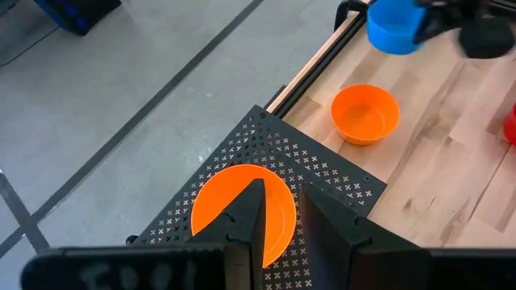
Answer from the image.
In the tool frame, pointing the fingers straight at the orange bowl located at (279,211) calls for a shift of 1 centimetre right and 11 centimetres down.
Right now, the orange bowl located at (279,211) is 19 centimetres from the gripper tips.
